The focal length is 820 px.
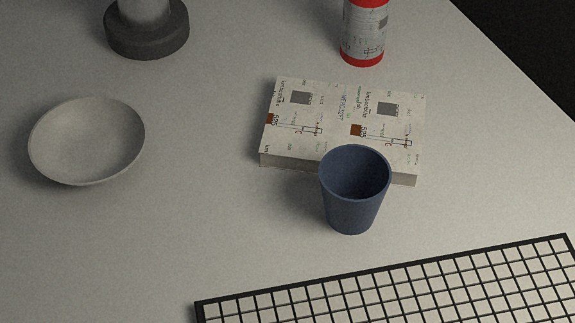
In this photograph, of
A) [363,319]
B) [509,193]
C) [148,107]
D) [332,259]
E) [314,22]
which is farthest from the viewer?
[314,22]

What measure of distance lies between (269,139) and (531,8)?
2.281 ft

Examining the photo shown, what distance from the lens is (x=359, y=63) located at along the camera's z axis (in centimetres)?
112.7

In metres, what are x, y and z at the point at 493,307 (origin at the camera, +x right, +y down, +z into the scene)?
(0.222, 0.158, 0.879)

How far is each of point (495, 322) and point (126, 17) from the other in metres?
0.62

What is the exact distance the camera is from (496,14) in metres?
1.57

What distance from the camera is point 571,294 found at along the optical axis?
890 millimetres

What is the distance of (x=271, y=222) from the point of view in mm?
967

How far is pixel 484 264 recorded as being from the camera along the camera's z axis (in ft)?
3.00

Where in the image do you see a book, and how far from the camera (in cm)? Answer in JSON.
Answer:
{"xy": [341, 120], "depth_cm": 103.2}

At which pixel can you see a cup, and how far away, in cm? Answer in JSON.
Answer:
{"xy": [353, 182], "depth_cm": 97.2}

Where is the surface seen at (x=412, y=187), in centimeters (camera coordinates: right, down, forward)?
(15.3, 3.2, 100.0)

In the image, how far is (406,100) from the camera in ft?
3.46

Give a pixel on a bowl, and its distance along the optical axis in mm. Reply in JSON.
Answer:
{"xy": [87, 140], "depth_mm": 1039}

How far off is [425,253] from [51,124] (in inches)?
19.30

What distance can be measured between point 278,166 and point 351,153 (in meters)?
0.11

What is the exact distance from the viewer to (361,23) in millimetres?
1070

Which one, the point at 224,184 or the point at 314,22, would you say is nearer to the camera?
the point at 224,184

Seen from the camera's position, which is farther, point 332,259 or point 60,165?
point 60,165

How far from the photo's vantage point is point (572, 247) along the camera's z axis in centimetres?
93.2
